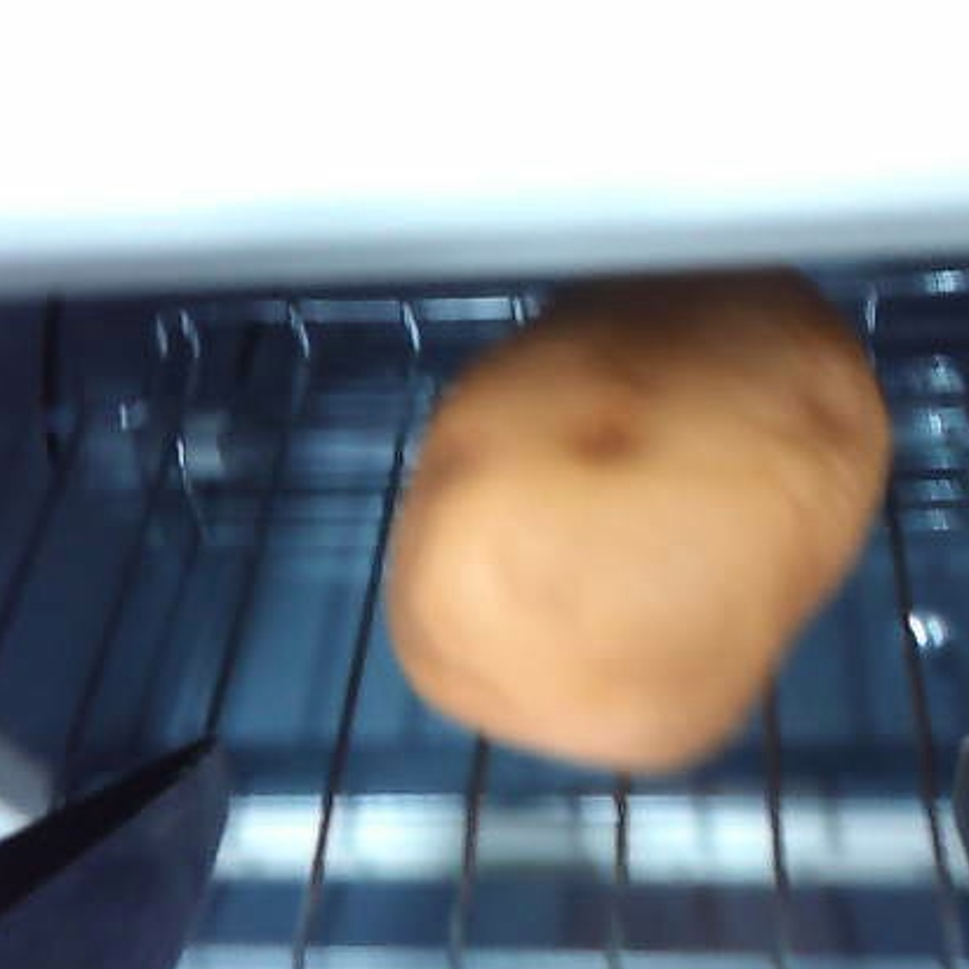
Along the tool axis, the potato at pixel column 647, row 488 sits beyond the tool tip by 7 mm.
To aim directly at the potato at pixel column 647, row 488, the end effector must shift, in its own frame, up.
